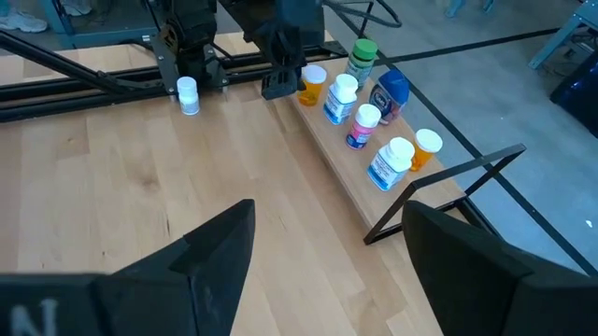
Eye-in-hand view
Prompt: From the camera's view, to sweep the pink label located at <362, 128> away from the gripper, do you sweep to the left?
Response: No.

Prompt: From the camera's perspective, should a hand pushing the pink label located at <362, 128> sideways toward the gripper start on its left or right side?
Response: Right.

